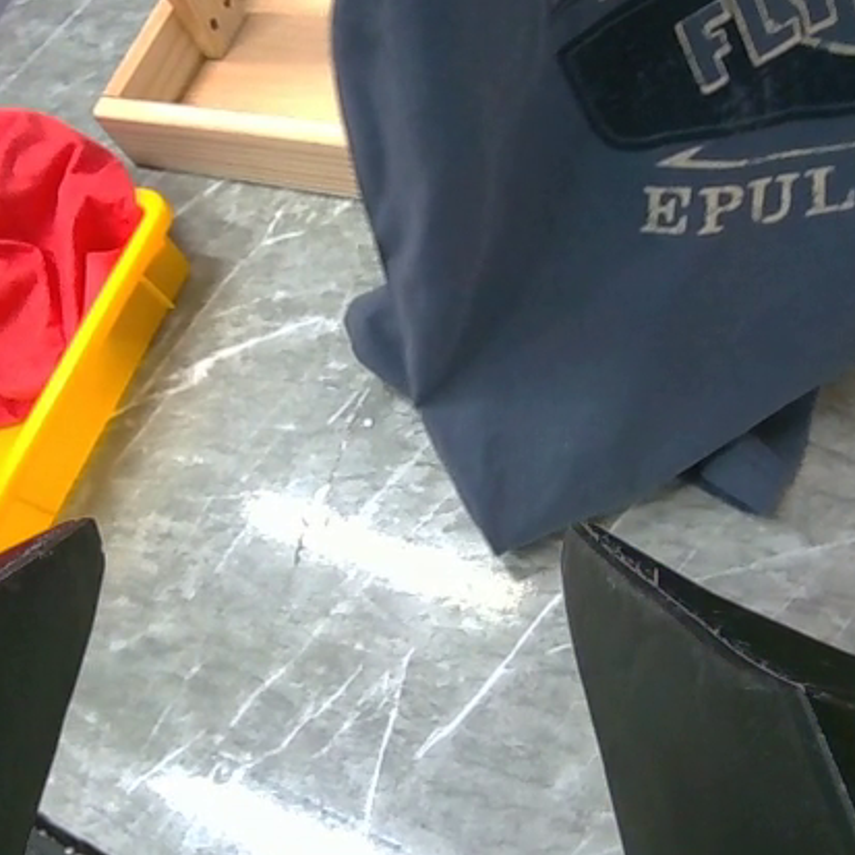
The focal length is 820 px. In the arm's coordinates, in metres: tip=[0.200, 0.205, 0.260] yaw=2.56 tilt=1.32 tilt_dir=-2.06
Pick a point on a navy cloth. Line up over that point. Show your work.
Navy cloth: pixel (663, 189)
Spot straight below the gripper: (556, 703)
Error right in the image ≈ 0.076 m
Error up in the image ≈ 0.149 m
Image right, in the arm's axes = (cos(yaw), sin(yaw)) = (cos(2.56), sin(2.56)) = (-0.836, 0.549)
Image up, in the arm's axes = (-sin(yaw), cos(yaw)) = (-0.549, -0.836)
Move = error right * image right + error up * image up = 0.076 * (-0.836, 0.549) + 0.149 * (-0.549, -0.836) = (-0.145, -0.083) m
Goal = tip + move = (0.200, 0.205) + (-0.145, -0.083) = (0.055, 0.122) m
Distance to move = sqrt((-0.145)^2 + (-0.083)^2) = 0.167 m
Already lined up (within 0.02 m)? 0.167 >= 0.02, so no
